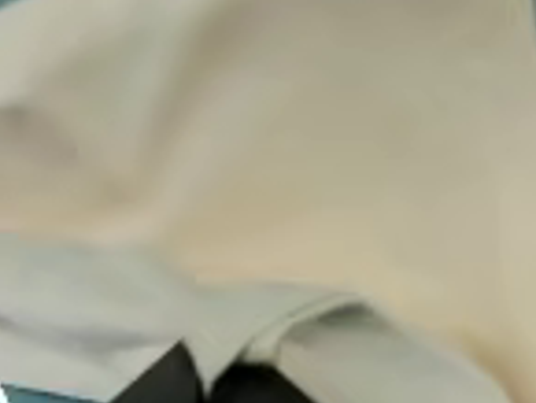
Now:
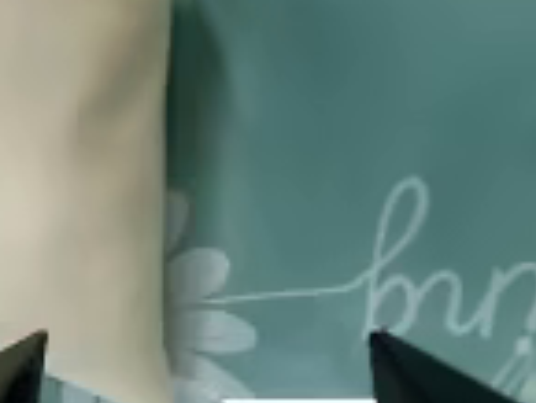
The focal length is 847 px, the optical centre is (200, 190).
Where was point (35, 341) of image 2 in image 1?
on the gripper
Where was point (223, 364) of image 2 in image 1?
out of view
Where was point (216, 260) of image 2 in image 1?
out of view
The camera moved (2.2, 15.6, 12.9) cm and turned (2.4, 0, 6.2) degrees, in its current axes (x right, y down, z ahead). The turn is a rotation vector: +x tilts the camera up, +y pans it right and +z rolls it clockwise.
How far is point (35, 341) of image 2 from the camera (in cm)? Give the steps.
In image 1: it moves with the camera, so can't triangulate
Depth ≈ 18.8 cm
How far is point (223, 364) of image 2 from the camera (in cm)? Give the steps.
In image 1: out of view, so can't triangulate
Depth ≈ 24.4 cm
